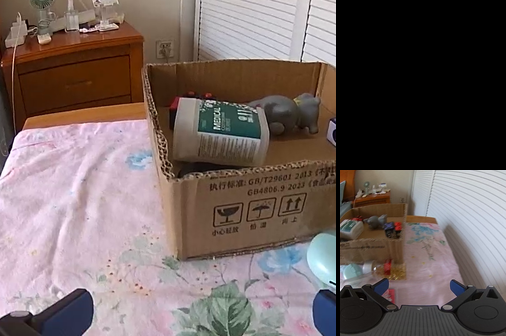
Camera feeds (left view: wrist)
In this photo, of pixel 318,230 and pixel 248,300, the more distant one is pixel 318,230.
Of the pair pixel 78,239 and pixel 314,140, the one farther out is pixel 314,140.
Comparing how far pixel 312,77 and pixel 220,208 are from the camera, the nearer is pixel 220,208.
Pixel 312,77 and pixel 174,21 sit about 118.6 cm from each other.
